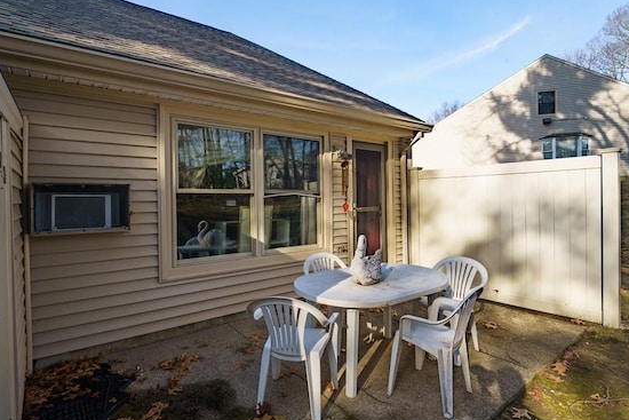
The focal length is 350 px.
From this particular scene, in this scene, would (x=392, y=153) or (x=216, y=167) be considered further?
(x=392, y=153)

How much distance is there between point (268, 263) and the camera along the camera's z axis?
439 centimetres

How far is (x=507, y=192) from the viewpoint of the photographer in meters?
4.66

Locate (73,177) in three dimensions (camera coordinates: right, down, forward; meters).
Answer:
(-2.15, -0.29, 3.12)

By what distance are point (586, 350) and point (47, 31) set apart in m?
5.62

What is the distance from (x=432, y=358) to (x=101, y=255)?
319 centimetres

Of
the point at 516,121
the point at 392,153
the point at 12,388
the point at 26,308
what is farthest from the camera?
the point at 516,121

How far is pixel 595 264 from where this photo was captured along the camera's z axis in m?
3.95

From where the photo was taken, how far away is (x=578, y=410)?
2529 millimetres

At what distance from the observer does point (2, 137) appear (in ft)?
6.06

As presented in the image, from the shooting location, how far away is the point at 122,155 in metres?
3.36

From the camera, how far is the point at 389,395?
8.67 feet

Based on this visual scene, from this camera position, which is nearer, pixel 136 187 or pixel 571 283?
pixel 136 187

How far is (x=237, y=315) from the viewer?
13.8 ft

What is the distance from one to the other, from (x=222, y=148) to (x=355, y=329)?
251 centimetres

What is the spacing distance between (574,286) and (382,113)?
10.5 ft

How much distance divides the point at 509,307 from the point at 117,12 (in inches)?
269

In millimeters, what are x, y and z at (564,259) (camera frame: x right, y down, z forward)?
(2905, 568, 4177)

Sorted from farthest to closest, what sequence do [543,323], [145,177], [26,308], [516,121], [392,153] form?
1. [516,121]
2. [392,153]
3. [543,323]
4. [145,177]
5. [26,308]

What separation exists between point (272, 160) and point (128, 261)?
78.9 inches

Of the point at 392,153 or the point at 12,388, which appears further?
the point at 392,153

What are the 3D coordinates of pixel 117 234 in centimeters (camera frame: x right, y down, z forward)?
(-188, 23, 334)

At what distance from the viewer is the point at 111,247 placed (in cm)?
333
